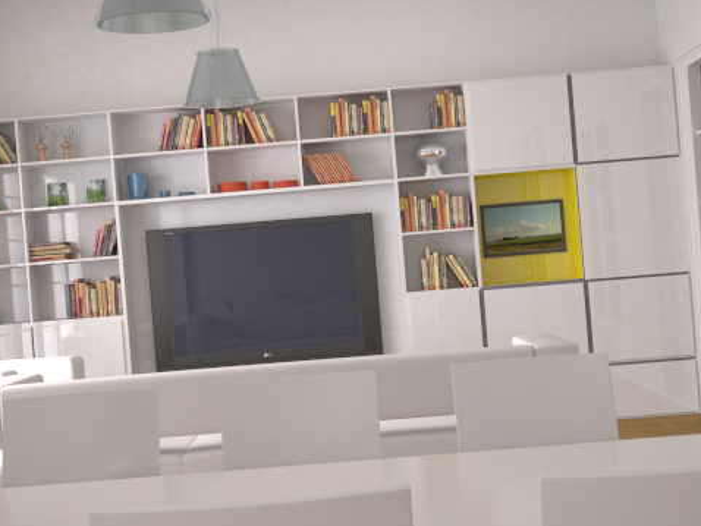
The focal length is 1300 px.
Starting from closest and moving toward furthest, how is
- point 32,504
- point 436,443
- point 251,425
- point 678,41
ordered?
point 32,504, point 251,425, point 436,443, point 678,41

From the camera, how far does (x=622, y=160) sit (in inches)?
364

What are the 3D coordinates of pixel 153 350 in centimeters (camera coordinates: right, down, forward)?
(-145, 65, 954)

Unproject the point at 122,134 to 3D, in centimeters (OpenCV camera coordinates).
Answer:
(-168, -95, 955)

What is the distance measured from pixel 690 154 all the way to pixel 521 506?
21.8 feet

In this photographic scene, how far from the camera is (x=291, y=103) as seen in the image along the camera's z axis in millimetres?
9535

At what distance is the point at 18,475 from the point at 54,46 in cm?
630

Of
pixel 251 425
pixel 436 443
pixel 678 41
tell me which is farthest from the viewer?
pixel 678 41

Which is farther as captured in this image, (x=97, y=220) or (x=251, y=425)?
(x=97, y=220)

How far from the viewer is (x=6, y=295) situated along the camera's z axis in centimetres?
955

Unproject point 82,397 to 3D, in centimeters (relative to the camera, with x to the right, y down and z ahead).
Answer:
(-82, 41, 397)

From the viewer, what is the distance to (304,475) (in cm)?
333

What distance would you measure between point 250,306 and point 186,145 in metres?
1.25

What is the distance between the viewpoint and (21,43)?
964cm

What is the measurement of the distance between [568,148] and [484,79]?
868mm

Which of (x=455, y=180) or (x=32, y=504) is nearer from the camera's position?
(x=32, y=504)

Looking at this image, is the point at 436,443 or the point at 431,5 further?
the point at 431,5

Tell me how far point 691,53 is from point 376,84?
229 cm

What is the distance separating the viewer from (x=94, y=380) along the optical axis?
214 inches

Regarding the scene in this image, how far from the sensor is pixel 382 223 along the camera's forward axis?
9532 mm

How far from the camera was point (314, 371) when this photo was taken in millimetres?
5424

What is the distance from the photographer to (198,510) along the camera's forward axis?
185cm

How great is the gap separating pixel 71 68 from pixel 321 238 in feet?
7.42
